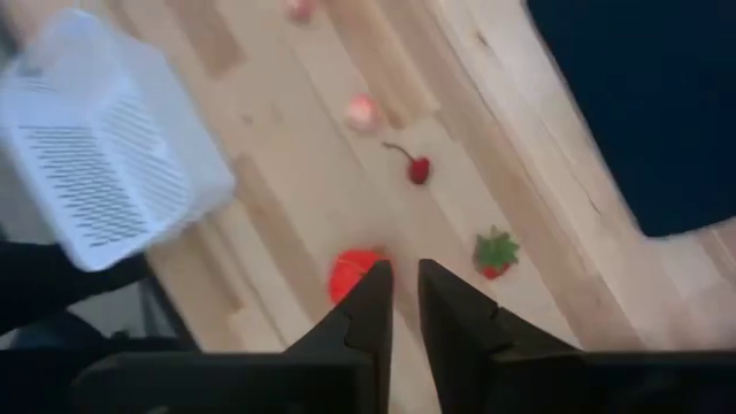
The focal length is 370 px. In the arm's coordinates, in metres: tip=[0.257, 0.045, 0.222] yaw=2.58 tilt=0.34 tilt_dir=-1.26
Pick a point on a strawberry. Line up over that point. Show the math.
Strawberry: at (495, 251)
Going straight down, the gripper lands at: (451, 193)
Gap right in the picture ≈ 0.039 m
Gap up in the picture ≈ -0.050 m
Picture right, in the arm's axes = (cos(yaw), sin(yaw)) = (cos(2.58), sin(2.58)) = (-0.846, 0.533)
Picture up, in the arm's axes = (-sin(yaw), cos(yaw)) = (-0.533, -0.846)
Move = gap right × picture right + gap up × picture up = 0.039 × (-0.846, 0.533) + (-0.050) × (-0.533, -0.846) = (-0.006, 0.063) m
New position = tip + move = (0.257, 0.045) + (-0.006, 0.063) = (0.251, 0.108) m
Length of the move = √((-0.006)² + 0.063²) = 0.063 m
Already lined up (within 0.02 m)? 0.063 ≥ 0.02, so no
